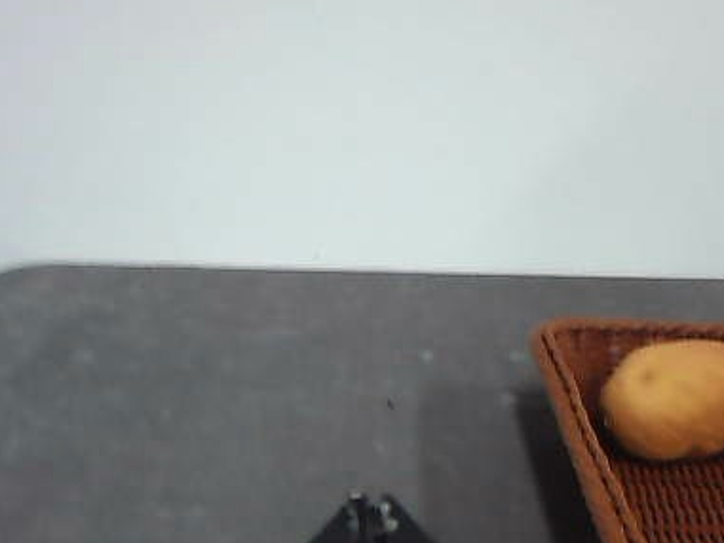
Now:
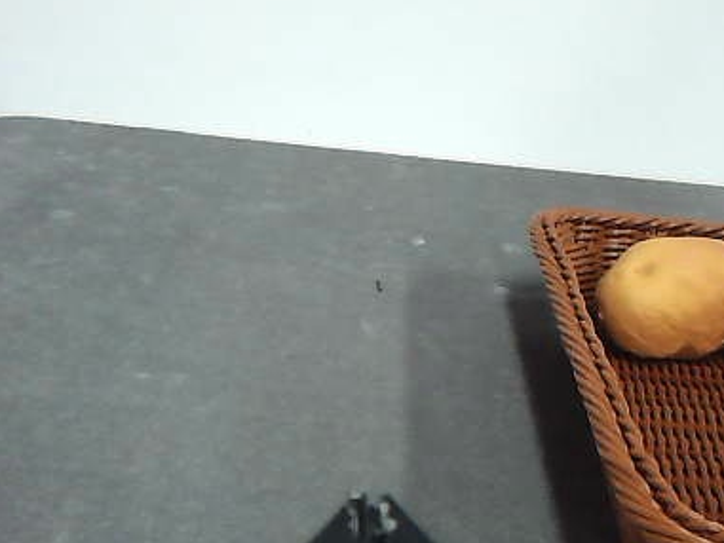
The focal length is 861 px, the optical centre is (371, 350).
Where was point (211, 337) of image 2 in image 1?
[229, 468]
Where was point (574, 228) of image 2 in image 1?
[574, 338]
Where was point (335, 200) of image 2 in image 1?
[344, 322]
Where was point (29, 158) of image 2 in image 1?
[52, 303]
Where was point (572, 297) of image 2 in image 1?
[574, 409]
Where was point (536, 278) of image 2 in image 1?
[542, 387]
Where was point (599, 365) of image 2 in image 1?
[603, 477]
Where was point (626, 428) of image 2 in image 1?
[633, 542]
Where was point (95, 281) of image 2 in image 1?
[117, 420]
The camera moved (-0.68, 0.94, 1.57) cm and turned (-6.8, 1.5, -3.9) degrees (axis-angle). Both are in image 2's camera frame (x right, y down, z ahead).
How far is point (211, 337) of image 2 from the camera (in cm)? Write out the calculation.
Match in image 1: (229, 468)
Lens distortion: small
With the camera's turn undone = (229, 468) rotated by (6.8, -1.5, 3.9) degrees = (203, 355)
Disparity in y = 355 - 337 = 18 px
Pixels from centre = 355 - 350 = 5 px
Depth = (focal length * move down - pixels from centre * move ahead) / disparity = (861 * 0.94 - 5 * 1.57) / 18 = (809.34 - 7.85) / 18 = 801.49 / 18 = 44.5 cm
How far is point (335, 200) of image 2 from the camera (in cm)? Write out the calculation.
Match in image 1: (344, 322)
Lens distortion: small
With the camera's turn undone = (344, 322) rotated by (6.8, -1.5, 3.9) degrees = (326, 216)
Disparity in y = 216 - 200 = 16 px
Pixels from centre = 216 - 350 = -134 px
Depth = (focal length * move down - pixels from centre * move ahead) / disparity = (861 * 0.94 - (-134) * 1.57) / 16 = (809.34 - (-210.38)) / 16 = 1019.72 / 16 = 63.7 cm
